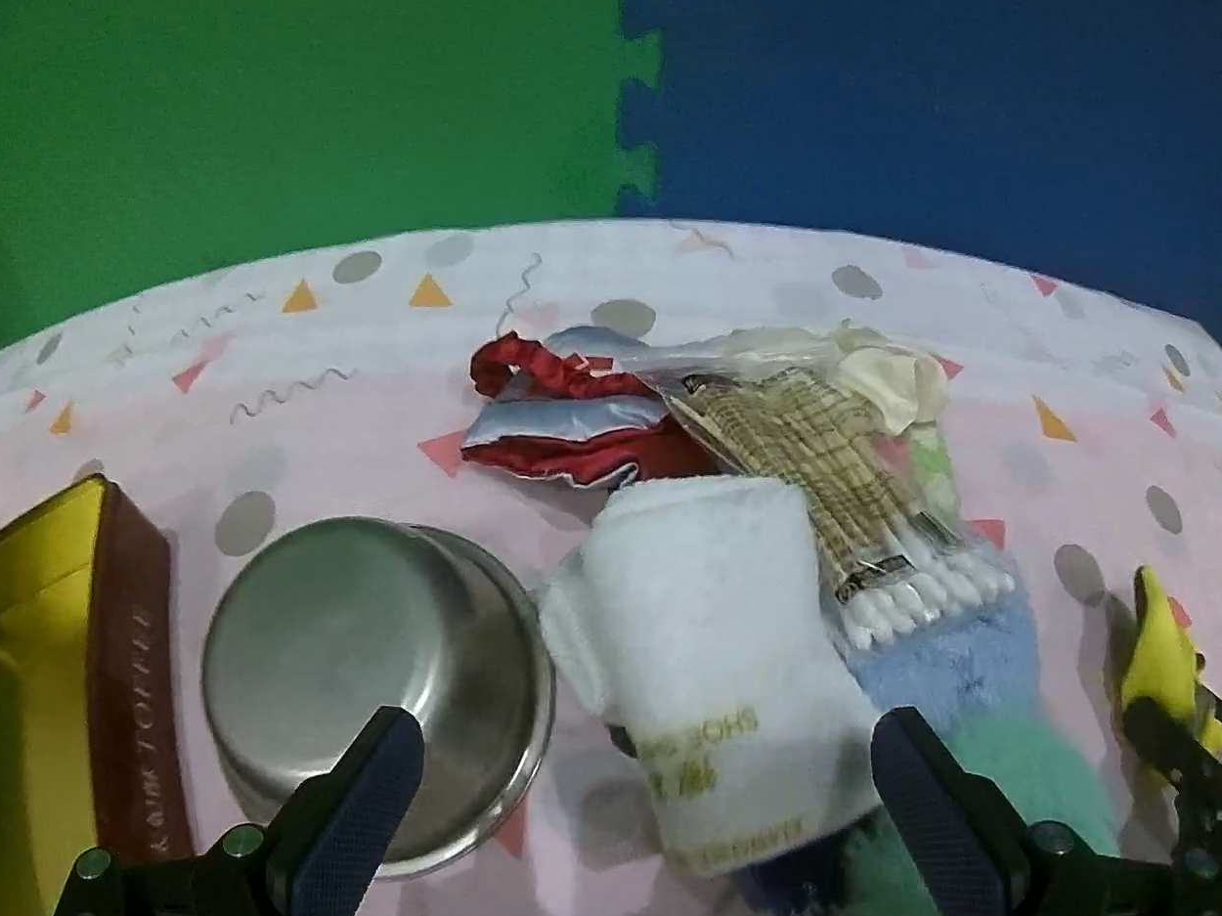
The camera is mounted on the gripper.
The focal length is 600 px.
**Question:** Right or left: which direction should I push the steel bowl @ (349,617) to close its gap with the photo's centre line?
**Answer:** right

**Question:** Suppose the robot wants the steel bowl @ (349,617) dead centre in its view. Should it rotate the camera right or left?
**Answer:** left

